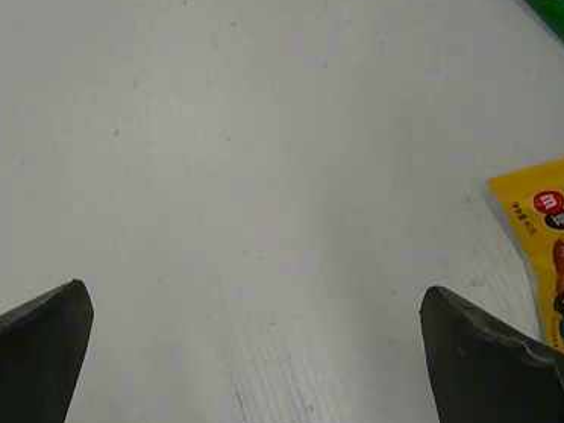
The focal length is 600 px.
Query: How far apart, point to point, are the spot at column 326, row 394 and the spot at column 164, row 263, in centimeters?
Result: 11.3 centimeters.
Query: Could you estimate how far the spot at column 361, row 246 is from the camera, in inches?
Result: 11.7 inches.
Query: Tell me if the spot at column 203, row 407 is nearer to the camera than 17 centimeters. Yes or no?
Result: No.
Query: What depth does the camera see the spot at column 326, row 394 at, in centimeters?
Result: 28.2 centimeters.
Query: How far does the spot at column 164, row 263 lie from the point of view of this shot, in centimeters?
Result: 32.4 centimeters.
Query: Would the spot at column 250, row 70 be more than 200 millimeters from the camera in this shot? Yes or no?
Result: Yes.
